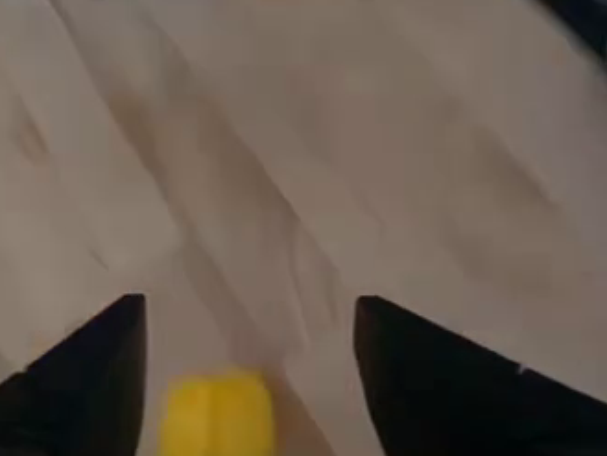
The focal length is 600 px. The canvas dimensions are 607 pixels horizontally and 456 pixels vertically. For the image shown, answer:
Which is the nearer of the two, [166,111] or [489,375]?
[489,375]

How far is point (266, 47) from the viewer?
12.92 inches

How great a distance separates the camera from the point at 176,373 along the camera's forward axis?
0.282 m

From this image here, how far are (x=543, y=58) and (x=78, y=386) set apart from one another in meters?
0.290

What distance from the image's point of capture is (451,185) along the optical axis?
0.291 metres

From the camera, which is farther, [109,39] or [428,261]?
[109,39]

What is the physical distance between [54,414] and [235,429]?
0.612 ft

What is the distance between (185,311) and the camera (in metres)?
0.290

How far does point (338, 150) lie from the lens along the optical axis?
0.997 feet

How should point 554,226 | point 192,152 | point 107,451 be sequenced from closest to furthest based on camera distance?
point 107,451, point 554,226, point 192,152

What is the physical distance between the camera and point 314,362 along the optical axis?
27.5cm

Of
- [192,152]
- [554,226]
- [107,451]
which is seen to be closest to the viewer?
[107,451]

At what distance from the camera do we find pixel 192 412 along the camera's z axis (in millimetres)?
238

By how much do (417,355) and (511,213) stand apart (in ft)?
0.698

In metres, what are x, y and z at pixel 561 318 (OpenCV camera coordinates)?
(0.105, 0.037, 0.267)

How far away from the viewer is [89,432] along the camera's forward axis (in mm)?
66

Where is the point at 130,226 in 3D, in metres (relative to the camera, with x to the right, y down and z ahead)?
(-0.093, -0.001, 0.309)

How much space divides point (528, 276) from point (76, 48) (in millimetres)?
279

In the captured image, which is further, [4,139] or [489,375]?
[4,139]

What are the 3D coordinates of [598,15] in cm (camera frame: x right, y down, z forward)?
(13.5, -9.9, 30.2)

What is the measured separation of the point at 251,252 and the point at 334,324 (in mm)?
53

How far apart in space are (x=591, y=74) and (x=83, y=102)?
0.262 meters

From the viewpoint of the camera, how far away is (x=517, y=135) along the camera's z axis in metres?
0.293
